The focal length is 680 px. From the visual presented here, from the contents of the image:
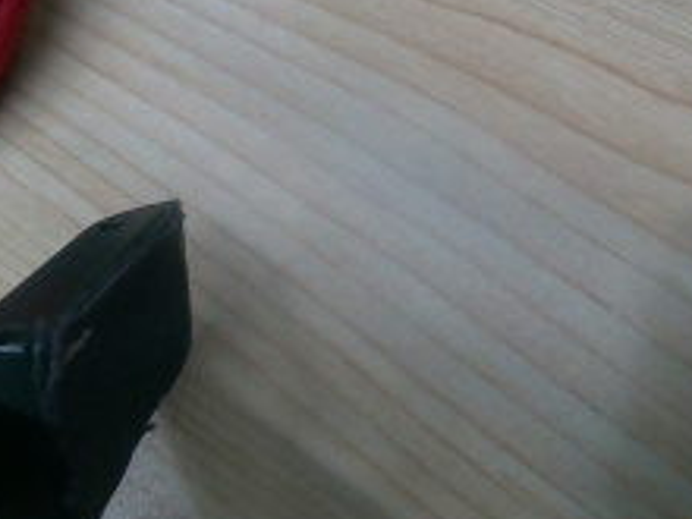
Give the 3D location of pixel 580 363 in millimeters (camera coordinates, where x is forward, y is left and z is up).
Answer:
(121, -42, -19)

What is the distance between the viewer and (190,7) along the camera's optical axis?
0.522ft

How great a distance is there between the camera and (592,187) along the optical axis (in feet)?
0.43

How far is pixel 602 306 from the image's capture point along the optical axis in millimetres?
125

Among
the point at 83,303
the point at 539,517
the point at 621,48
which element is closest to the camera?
the point at 83,303

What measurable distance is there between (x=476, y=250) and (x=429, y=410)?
3.1 cm

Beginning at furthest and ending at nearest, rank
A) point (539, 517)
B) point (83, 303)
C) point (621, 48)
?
point (621, 48) > point (539, 517) > point (83, 303)

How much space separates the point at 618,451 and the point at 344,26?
0.10 meters

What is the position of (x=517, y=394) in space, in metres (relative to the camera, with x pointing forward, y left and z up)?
(0.120, -0.030, -0.024)

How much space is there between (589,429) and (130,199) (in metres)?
0.10

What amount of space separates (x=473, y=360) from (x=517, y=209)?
0.100 ft

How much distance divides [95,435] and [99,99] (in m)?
0.10

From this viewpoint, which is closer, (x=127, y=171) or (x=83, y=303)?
(x=83, y=303)

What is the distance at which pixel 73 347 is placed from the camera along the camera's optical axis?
0.07 m

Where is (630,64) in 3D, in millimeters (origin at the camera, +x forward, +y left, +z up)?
(139, -61, 41)

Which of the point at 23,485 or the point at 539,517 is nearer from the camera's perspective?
the point at 23,485

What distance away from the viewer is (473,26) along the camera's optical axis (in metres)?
0.15

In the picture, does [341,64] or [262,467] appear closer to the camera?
[262,467]

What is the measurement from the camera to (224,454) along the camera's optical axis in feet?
0.40

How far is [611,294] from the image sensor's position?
0.12 meters

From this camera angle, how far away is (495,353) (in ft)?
0.40

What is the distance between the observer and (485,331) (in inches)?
4.91

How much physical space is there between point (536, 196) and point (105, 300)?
3.33 inches
